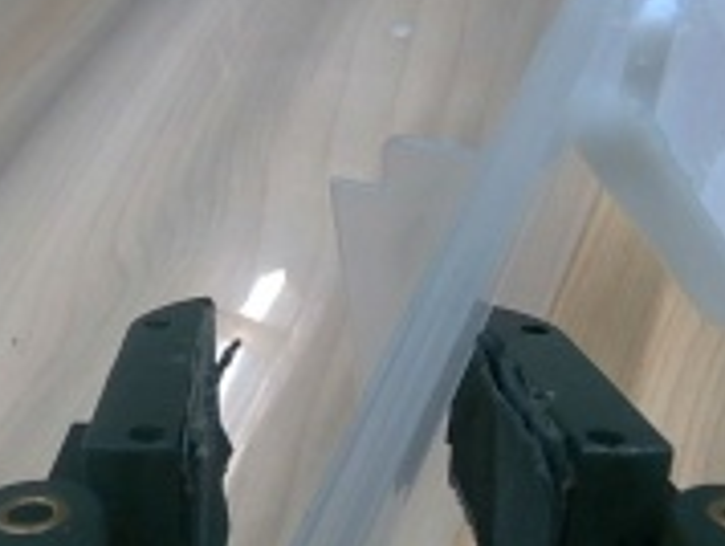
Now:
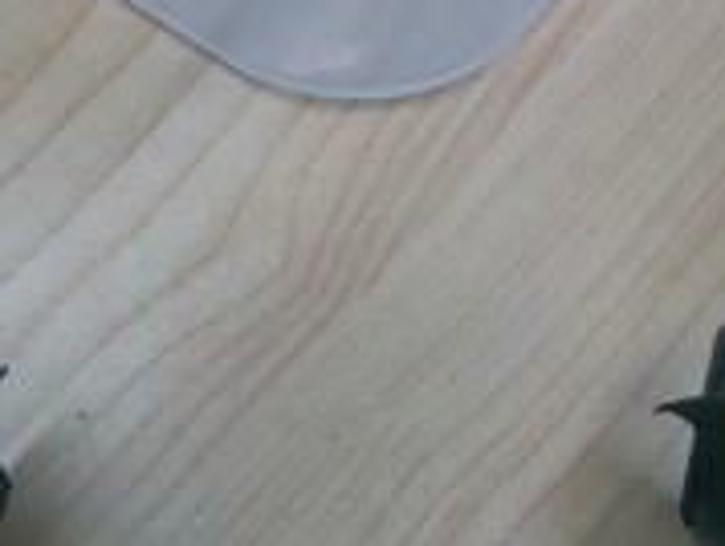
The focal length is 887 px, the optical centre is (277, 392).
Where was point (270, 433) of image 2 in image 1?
out of view
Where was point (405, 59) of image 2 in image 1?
out of view
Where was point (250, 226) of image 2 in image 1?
out of view
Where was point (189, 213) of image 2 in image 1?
out of view
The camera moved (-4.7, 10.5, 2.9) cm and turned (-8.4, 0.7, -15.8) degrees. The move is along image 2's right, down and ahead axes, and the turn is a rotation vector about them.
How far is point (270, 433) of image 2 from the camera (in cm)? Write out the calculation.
In image 1: out of view, so can't triangulate
Depth by eye ≈ 10.5 cm
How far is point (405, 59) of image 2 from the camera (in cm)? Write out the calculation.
In image 1: out of view, so can't triangulate
Depth by eye ≈ 12.9 cm
